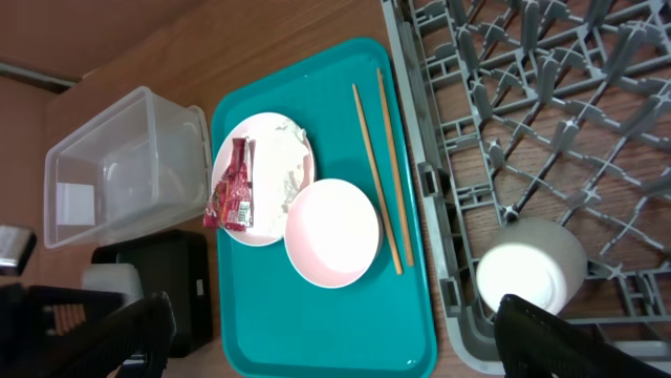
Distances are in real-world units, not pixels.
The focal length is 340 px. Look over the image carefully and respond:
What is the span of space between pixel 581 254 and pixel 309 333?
0.31m

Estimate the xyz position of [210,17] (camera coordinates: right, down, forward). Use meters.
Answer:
(-0.217, -0.302, 0.599)

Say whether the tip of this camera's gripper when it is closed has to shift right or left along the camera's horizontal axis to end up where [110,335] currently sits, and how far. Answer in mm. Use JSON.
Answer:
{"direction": "left", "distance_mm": 46}

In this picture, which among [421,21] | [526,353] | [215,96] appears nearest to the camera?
[526,353]

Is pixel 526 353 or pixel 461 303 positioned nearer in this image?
pixel 526 353

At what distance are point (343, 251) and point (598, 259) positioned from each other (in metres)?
0.25

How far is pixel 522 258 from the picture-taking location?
0.23 m

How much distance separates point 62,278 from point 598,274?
0.96 metres

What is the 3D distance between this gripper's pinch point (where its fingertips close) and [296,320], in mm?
374

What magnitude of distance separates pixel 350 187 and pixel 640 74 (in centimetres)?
27.7

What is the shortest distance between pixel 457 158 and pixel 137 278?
38.4 centimetres

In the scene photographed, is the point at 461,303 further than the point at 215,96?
No

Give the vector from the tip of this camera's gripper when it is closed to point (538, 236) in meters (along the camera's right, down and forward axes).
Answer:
(0.148, 0.001, 0.148)

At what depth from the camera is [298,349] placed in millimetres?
434

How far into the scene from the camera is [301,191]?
39.8 cm

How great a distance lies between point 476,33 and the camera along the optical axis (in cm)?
35.7

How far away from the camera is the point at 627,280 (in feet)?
0.91

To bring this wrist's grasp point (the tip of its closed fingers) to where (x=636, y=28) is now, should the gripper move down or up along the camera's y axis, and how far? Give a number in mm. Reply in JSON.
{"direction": "up", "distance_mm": 148}

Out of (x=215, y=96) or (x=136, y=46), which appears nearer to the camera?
(x=215, y=96)

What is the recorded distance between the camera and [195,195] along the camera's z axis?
52.5cm

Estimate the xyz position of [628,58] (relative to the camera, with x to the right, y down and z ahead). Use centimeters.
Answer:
(23.3, -10.2, 26.6)

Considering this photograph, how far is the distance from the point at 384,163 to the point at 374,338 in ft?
0.66

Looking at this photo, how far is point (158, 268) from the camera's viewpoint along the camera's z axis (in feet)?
1.92

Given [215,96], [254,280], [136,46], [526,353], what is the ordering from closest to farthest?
[526,353] → [254,280] → [215,96] → [136,46]

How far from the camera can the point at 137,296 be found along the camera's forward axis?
14.60 inches

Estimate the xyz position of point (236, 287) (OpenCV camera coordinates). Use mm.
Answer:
(-141, 146, 497)

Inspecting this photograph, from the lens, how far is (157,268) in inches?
23.06
